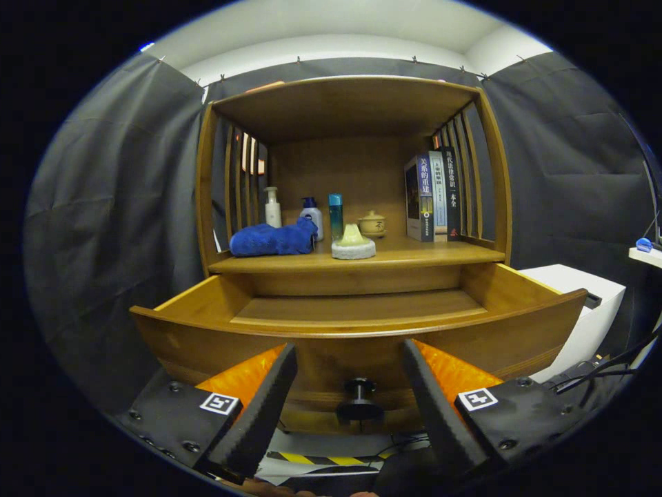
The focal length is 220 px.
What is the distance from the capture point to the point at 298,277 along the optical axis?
494 mm

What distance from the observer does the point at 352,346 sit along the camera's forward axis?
0.15m

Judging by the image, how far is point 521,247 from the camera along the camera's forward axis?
1010 millimetres

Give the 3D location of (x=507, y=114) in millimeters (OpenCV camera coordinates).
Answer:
(1206, -1108, 867)

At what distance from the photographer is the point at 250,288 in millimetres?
488

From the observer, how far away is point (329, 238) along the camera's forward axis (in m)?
0.67

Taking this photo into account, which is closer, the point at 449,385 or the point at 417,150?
the point at 449,385

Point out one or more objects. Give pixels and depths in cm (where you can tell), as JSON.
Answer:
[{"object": "white box", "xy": [594, 324]}, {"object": "small lidded cup", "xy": [372, 223], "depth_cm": 59.6}, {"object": "countertop", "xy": [426, 257], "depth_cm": 33.9}, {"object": "teal bottle", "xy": [336, 215], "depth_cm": 61.3}, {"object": "white pump bottle", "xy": [272, 207], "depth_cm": 61.9}, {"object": "dark round knob", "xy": [358, 400]}]

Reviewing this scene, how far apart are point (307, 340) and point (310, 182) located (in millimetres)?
622

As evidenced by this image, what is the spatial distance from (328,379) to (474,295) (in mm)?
380

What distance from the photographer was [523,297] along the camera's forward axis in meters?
0.23

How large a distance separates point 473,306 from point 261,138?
0.77 meters

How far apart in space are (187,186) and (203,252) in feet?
2.93

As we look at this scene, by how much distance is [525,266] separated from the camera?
1022 millimetres

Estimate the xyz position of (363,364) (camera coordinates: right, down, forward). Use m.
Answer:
(0.024, 0.105, 0.152)

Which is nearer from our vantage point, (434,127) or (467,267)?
(467,267)

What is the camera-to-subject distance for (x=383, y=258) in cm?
36.1

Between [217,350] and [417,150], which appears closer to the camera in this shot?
[217,350]
